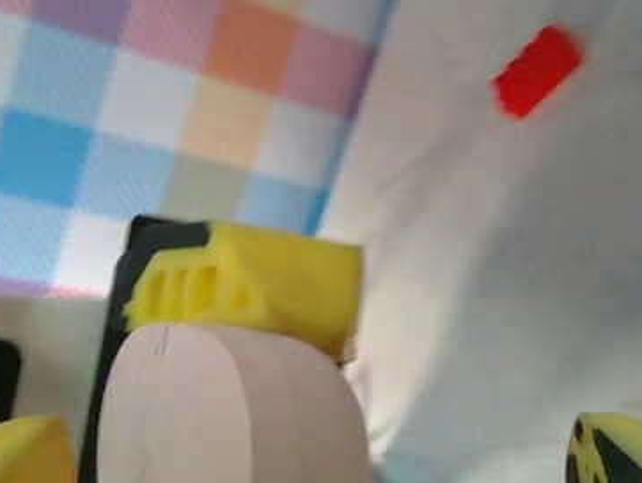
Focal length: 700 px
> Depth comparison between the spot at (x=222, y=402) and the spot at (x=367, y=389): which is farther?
The spot at (x=367, y=389) sits farther back.
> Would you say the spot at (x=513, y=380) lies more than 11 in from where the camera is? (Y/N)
Y.
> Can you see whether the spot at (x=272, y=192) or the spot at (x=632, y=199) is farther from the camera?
That's the spot at (x=272, y=192).
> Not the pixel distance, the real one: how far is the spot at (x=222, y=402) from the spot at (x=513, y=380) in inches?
Around 15.9 in.
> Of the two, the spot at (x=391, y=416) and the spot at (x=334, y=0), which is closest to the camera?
The closer one is the spot at (x=391, y=416).
